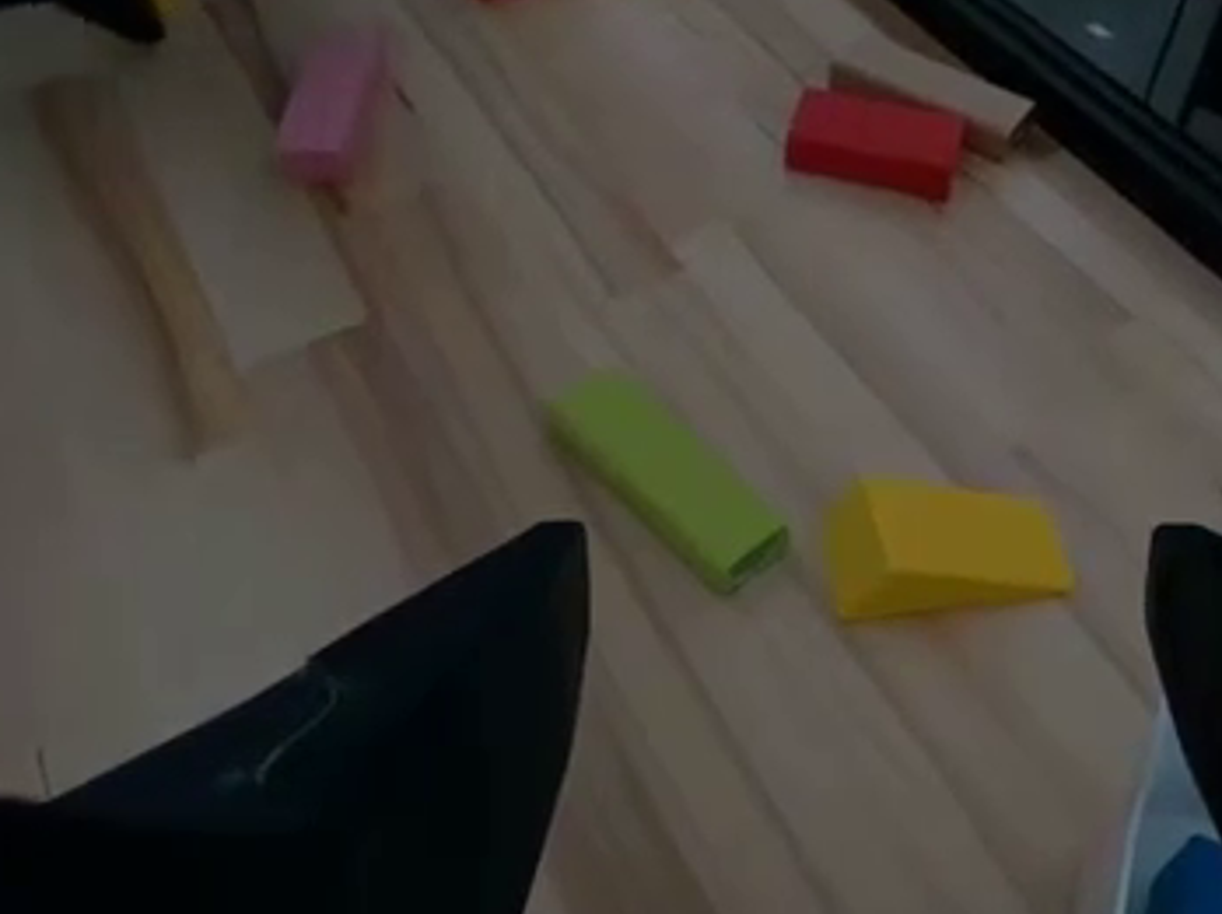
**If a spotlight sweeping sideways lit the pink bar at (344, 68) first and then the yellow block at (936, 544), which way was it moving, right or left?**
right

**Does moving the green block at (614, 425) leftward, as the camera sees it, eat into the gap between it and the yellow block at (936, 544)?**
no

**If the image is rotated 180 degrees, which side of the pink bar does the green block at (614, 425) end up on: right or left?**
left

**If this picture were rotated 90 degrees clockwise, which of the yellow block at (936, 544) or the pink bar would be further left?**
the yellow block

